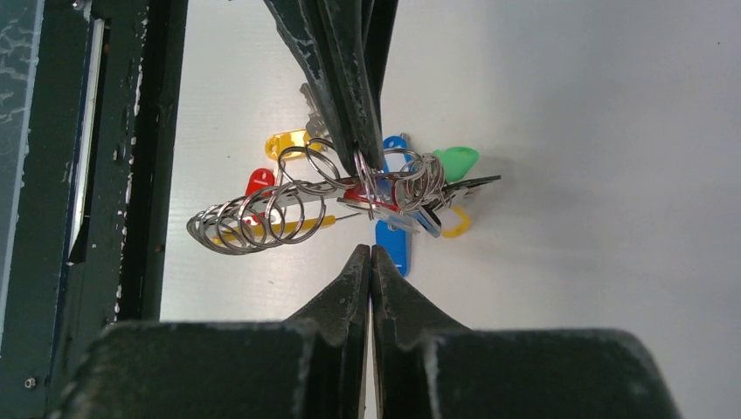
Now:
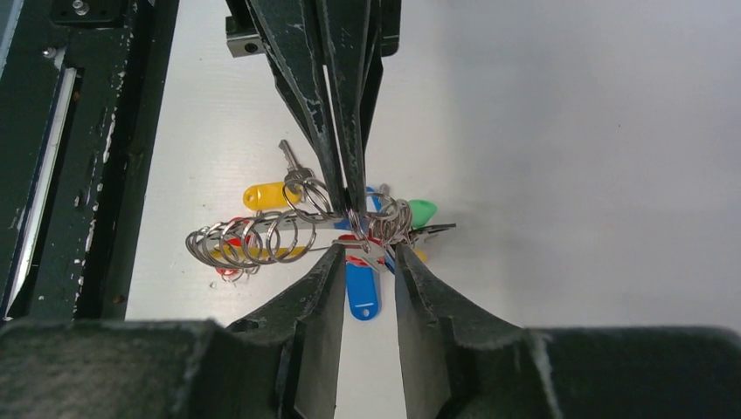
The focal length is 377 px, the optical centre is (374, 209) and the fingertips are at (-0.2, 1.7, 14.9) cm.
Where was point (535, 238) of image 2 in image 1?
[596, 191]
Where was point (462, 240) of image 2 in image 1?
[510, 194]
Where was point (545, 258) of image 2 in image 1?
[608, 215]
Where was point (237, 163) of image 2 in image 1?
[259, 111]
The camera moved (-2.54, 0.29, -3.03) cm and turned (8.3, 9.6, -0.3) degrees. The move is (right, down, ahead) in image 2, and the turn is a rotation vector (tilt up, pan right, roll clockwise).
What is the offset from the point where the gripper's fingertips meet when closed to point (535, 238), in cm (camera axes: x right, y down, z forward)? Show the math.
Same point in image 1: (596, 191)
Lens distortion: small
With the camera's turn undone = (596, 191) rotated by (-8.3, -9.6, 0.3) degrees = (518, 246)
Shift in x = 518 - 535 = -17 px
Pixels from centre = 518 - 374 = 144 px
Depth = (focal length * move right - pixels from centre * move ahead) / shift = (377 * (-2.54) - 144 * (-3.03)) / (-17) = (-957.58 - (-436.32)) / (-17) = -521.26 / (-17) = 30.7 cm
Right of the camera = (x - centre x) * depth / focal length = (535 - 374) * 30.7 / 377 = 13.1 cm
Down from the camera = (y - centre y) * depth / focal length = (238 - 209) * 30.7 / 377 = 2.4 cm
From the fingertips = (right, down, depth) - fingertips = (13.1, 2.4, 30.7) - (-0.2, 1.7, 14.9) = (13.3, 0.7, 15.8) cm
Would the fingertips close on that exact spot? no
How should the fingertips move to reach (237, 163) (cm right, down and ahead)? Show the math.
Same point in image 1: (259, 111)
Lens distortion: small
With the camera's turn undone = (259, 111) rotated by (-8.3, -9.6, 0.3) degrees = (190, 162)
Shift in x = 190 - 237 = -47 px
Pixels from centre = 190 - 374 = -184 px
Depth = (focal length * move right - pixels from centre * move ahead) / shift = (377 * (-2.54) - (-184) * (-3.03)) / (-47) = (-957.58 - 557.52) / (-47) = -1515.1 / (-47) = 32.2 cm
Right of the camera = (x - centre x) * depth / focal length = (237 - 374) * 32.2 / 377 = -11.7 cm
Down from the camera = (y - centre y) * depth / focal length = (163 - 209) * 32.2 / 377 = -3.9 cm
From the fingertips = (right, down, depth) - fingertips = (-11.7, -3.9, 32.2) - (-0.2, 1.7, 14.9) = (-11.5, -5.6, 17.3) cm
Would the fingertips close on that exact spot? no
